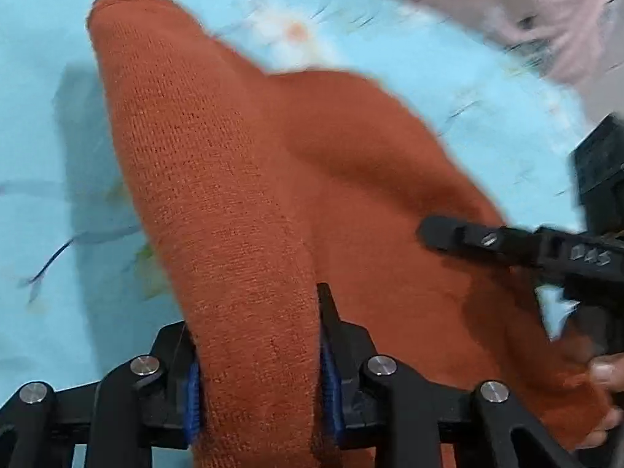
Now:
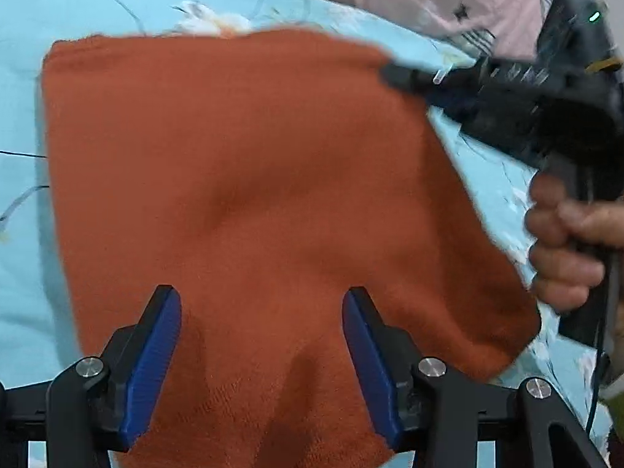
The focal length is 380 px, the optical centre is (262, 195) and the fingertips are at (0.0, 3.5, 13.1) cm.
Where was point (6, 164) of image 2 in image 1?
[33, 209]
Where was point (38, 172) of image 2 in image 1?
[73, 219]
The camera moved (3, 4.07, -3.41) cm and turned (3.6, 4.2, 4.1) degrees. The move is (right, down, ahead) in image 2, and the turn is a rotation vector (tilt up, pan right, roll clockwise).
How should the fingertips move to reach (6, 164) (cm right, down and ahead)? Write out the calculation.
Match in image 1: (33, 209)
Lens distortion: too large to triangulate
Depth by eye: about 18.3 cm
Right of the camera: about -14.8 cm
Down from the camera: about -1.8 cm
From the fingertips = (right, down, depth) - fingertips = (-14.8, -1.8, 18.3) - (0.0, 3.5, 13.1) = (-14.8, -5.3, 5.2) cm
Between the fingers? no
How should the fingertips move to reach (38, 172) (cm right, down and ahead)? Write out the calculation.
Match in image 1: (73, 219)
Lens distortion: too large to triangulate
Depth by eye: about 19.1 cm
Right of the camera: about -12.9 cm
Down from the camera: about -1.3 cm
From the fingertips = (right, down, depth) - fingertips = (-12.9, -1.3, 19.1) - (0.0, 3.5, 13.1) = (-12.9, -4.8, 6.0) cm
Between the fingers? no
